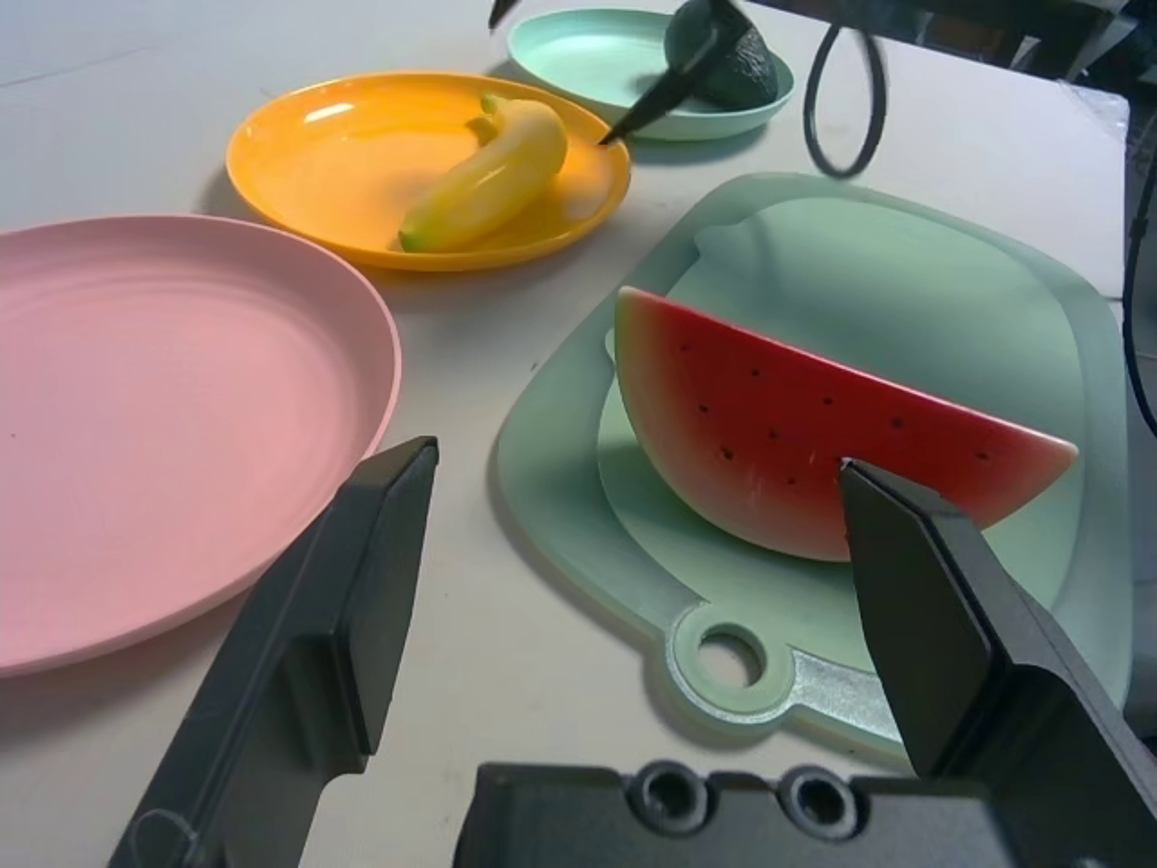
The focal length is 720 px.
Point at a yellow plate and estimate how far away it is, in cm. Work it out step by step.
Position in the image: (331, 161)
Edges: (228, 171), (628, 171)
Span in pixels = 628 - 228 = 400 px
True span: about 19.3 cm
Distance from the camera = focal length * true span / span in pixels = 720 * 19.3 / 400 = 34.7 cm
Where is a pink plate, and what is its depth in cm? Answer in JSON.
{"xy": [203, 366], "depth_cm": 25.4}
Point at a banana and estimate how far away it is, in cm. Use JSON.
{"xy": [516, 163], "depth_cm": 32.9}
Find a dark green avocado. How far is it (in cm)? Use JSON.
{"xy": [742, 82], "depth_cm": 47.0}
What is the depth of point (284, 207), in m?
0.337
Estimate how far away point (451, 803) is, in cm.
16.5
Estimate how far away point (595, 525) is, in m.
0.222
